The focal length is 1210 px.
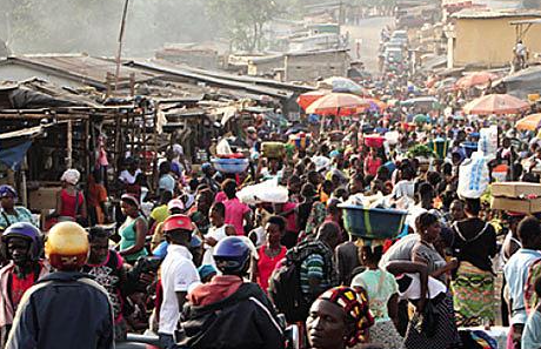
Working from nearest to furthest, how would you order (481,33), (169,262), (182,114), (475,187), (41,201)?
1. (169,262)
2. (475,187)
3. (41,201)
4. (182,114)
5. (481,33)

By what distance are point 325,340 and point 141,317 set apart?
144 inches

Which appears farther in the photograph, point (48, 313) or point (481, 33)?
point (481, 33)

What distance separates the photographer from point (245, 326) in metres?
5.97

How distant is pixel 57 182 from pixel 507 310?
785 centimetres

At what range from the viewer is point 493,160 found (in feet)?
57.8

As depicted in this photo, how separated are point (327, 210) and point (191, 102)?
13541 mm

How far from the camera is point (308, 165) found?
1748 cm

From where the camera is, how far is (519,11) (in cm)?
5809

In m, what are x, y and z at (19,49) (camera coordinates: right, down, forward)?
(-16.06, -7.98, 77.62)

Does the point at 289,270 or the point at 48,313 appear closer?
the point at 48,313

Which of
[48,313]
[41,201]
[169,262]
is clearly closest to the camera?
[48,313]

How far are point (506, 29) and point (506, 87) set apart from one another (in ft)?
53.8

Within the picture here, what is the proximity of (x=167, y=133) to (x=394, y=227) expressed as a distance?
15551 millimetres

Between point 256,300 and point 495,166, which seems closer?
point 256,300

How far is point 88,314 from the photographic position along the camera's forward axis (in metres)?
5.62

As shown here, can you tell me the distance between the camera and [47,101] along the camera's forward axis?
15407mm

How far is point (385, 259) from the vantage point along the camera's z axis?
810 centimetres

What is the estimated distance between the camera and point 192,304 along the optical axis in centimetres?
613

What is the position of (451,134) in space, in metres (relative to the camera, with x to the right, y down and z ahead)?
(4.31, -0.95, 28.68)

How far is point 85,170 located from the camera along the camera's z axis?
16337mm

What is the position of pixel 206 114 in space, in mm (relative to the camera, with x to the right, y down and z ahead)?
(-1298, -1215, 24484)

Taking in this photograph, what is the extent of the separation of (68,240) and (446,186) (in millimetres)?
9678
